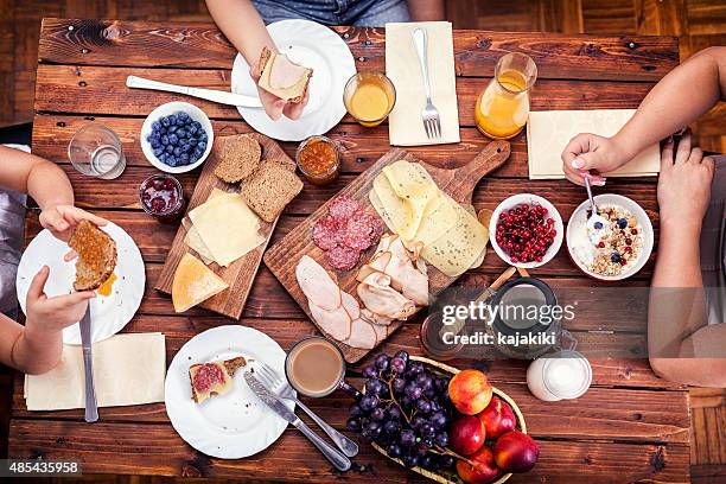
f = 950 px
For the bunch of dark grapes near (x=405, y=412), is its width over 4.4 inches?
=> Yes
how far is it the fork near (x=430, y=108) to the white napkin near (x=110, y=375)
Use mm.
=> ~697 millimeters
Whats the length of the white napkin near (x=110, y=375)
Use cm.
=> ~23.8 centimeters
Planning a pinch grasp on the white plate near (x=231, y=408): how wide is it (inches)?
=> ~8.5 inches
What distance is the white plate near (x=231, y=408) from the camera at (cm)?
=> ~157.0 centimeters
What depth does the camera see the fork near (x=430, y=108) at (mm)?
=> ~1629 millimeters
